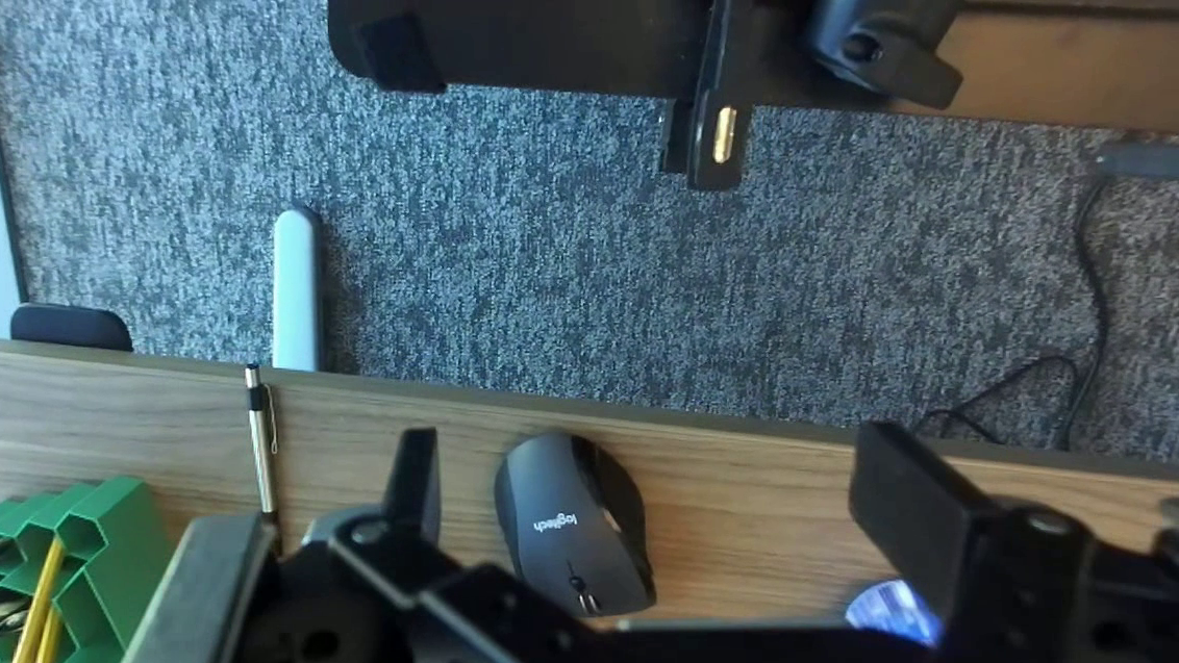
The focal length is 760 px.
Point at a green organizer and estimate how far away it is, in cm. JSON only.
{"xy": [102, 518], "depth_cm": 38.0}
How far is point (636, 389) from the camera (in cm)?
112.4
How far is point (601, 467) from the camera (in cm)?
35.2
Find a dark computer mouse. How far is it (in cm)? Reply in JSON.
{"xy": [566, 490], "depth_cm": 34.3}
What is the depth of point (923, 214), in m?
0.991
